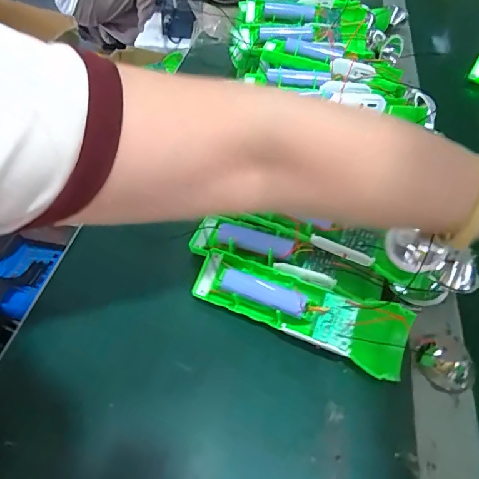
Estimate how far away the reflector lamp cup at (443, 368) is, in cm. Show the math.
Edge pixels: (414, 364), (473, 364)
True span ≈ 4.3 cm
Span in pixels = 473 - 414 = 59 px
Focal length ≈ 430 px
Depth = focal length × true span / span in pixels = 430 × 4.3 / 59 = 31.3 cm
